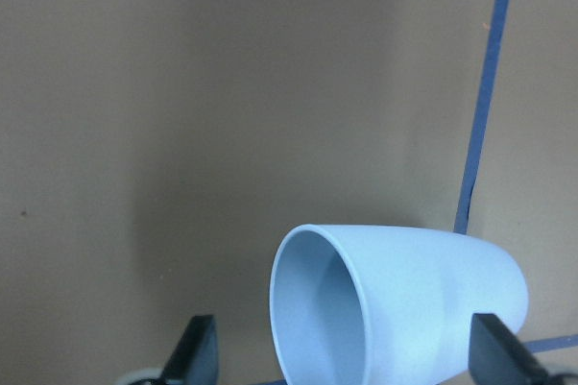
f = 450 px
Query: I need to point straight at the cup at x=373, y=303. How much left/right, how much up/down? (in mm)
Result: right 11mm / up 11mm
